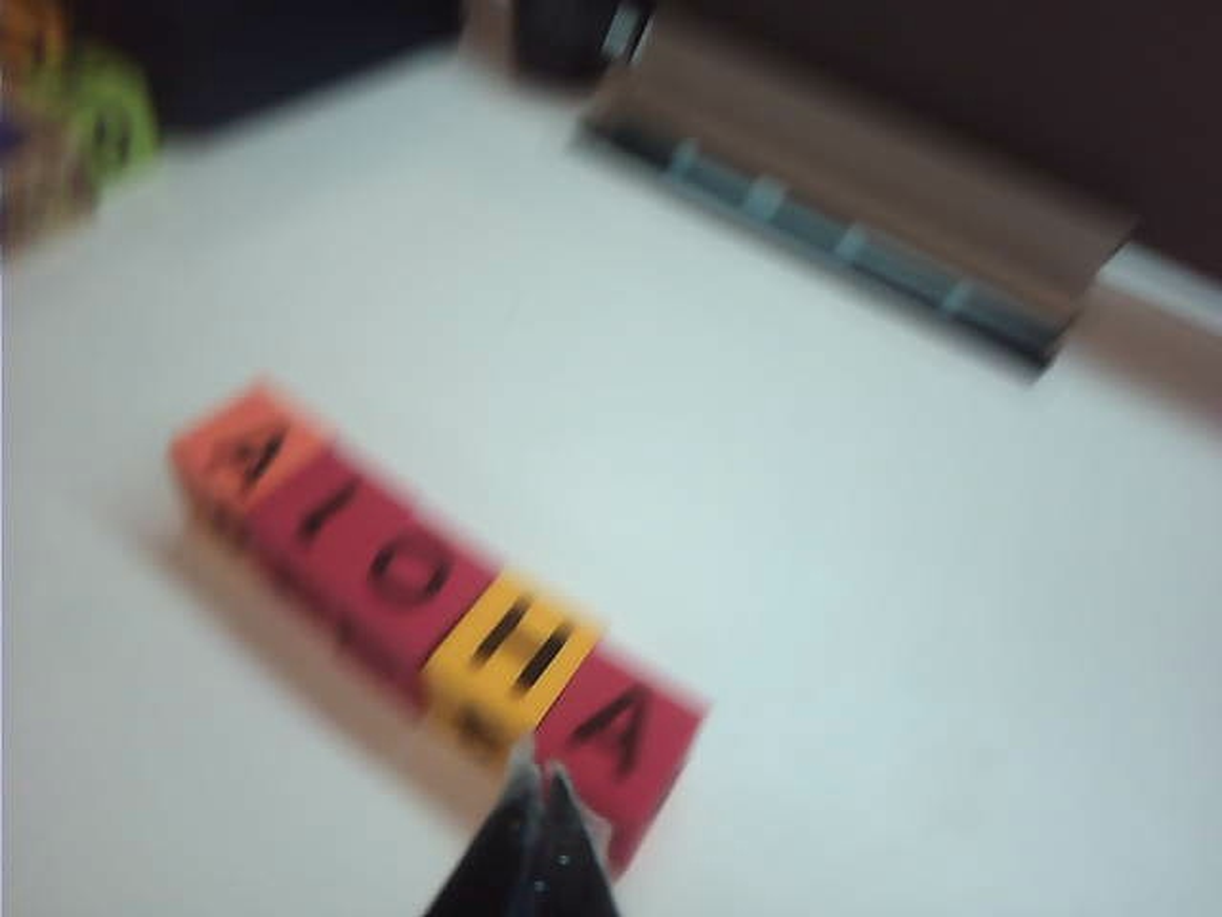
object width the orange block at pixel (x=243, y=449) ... 5.9 cm
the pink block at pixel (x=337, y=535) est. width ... 5.5 cm
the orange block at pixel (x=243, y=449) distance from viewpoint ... 37.5 cm
